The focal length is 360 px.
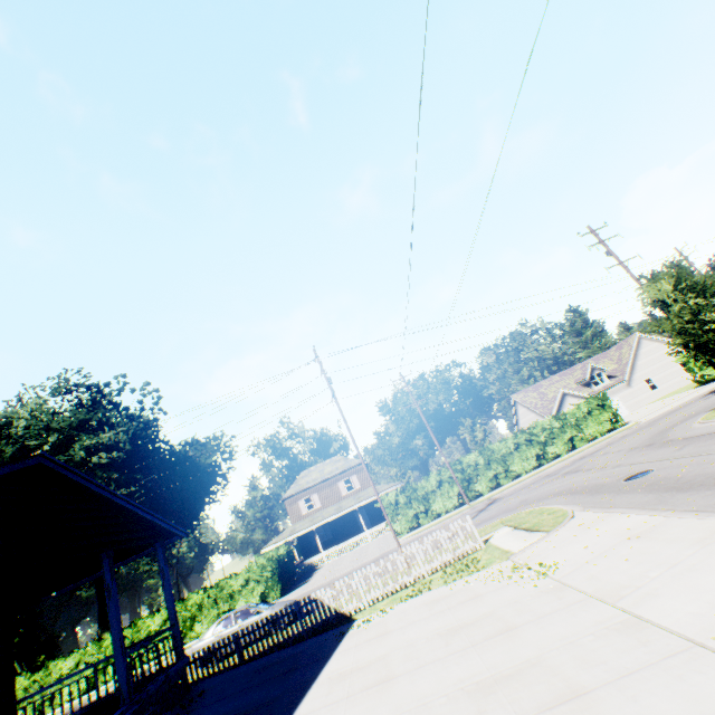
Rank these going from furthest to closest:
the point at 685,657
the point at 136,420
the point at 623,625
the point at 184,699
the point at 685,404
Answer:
the point at 136,420 → the point at 685,404 → the point at 184,699 → the point at 623,625 → the point at 685,657

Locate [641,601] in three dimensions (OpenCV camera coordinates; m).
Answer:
(4.80, 4.12, 6.04)

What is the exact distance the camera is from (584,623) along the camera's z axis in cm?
607

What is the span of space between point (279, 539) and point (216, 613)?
1119 centimetres

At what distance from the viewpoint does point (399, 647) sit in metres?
7.87

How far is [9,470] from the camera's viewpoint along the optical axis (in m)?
7.30

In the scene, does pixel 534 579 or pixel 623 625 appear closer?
pixel 623 625

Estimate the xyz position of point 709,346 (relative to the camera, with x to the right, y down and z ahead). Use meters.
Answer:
(15.10, -0.45, 15.32)

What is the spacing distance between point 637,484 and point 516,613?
8.51 metres

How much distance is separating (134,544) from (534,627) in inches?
422

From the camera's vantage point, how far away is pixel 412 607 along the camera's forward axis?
33.4 feet

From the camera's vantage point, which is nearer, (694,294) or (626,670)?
(626,670)

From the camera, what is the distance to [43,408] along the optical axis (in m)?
49.0

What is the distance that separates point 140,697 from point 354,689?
225 inches

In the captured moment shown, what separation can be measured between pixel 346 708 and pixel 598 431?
3215 centimetres

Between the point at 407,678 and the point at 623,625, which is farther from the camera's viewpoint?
the point at 407,678

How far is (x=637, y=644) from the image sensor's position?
5066 millimetres

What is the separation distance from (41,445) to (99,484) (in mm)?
50927

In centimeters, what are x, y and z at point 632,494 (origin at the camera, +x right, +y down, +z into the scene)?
(908, 451, 1179)

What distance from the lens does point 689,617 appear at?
16.9ft

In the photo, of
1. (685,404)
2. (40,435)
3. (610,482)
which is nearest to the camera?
(610,482)

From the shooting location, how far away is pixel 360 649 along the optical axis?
8.55 metres

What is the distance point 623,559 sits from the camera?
25.2 ft
